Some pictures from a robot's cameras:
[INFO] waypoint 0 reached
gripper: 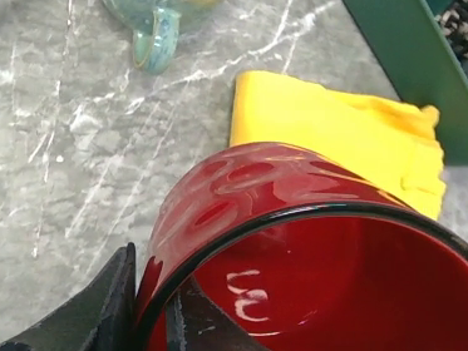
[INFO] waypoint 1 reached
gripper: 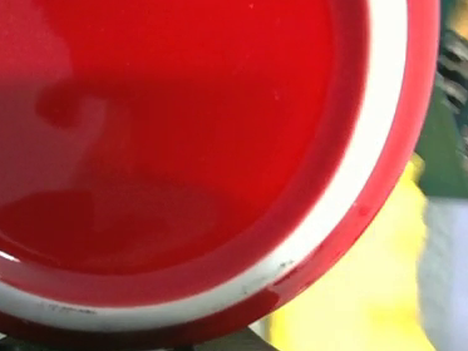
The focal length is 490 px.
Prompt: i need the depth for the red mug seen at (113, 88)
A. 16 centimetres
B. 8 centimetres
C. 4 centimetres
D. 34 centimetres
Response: B

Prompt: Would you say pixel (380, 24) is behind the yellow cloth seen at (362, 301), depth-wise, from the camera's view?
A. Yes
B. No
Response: B

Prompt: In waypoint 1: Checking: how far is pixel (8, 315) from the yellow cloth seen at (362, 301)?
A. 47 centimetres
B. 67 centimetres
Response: A

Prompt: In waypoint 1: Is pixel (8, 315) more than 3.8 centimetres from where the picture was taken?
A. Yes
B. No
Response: A

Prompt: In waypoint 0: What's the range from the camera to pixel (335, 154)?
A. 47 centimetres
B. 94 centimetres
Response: A

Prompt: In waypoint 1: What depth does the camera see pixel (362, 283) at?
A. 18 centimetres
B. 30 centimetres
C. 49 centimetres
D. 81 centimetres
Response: C

